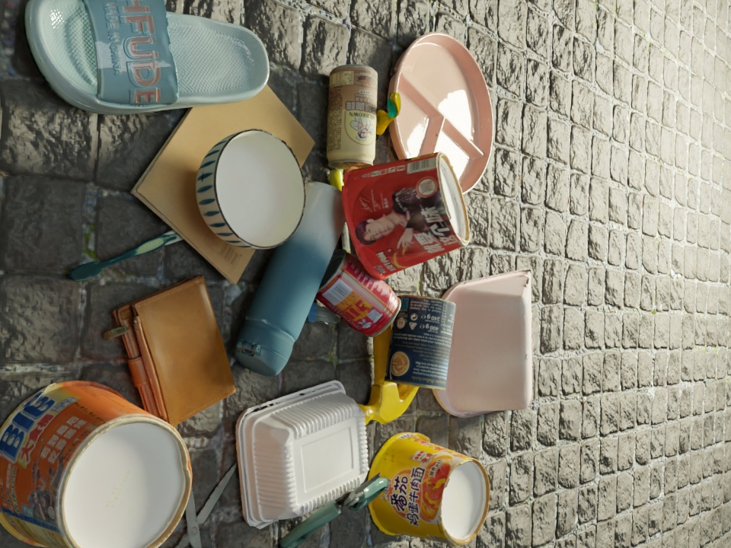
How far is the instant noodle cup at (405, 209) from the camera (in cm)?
78.9
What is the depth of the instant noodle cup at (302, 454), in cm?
79.8
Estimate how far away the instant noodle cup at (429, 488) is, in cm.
91.1
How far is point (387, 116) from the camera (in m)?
0.83
